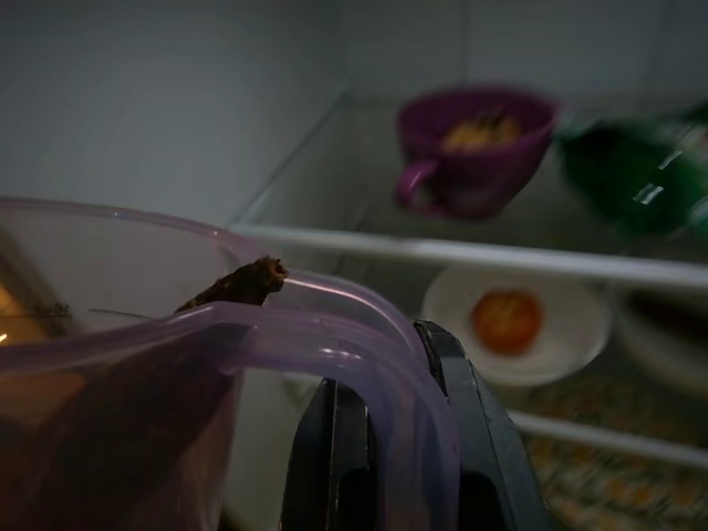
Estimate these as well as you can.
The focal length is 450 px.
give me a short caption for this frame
Gripper view inside a fridge

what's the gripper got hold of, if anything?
It's holding a translucent, purplish plastic container by its handle.

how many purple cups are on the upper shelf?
Just one

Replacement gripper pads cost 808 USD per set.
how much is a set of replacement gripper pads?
808 USD

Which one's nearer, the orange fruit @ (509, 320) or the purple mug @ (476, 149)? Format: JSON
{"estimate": "purple mug"}

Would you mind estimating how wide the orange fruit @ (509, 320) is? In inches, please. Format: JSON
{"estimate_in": 2.3}

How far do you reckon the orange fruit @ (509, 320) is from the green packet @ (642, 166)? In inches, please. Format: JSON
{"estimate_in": 6.8}

